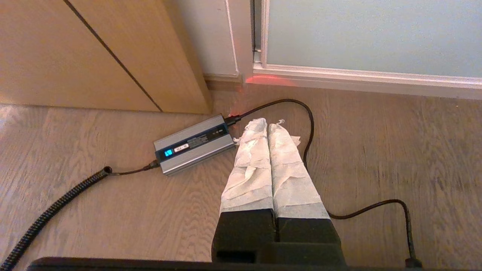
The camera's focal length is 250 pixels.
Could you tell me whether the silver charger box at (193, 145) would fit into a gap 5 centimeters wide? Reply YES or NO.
NO

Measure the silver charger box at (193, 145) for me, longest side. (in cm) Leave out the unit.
22.3

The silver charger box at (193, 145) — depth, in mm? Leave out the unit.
717

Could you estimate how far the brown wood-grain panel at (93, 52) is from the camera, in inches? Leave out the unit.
20.5

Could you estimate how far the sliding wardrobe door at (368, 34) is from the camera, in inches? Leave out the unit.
23.7

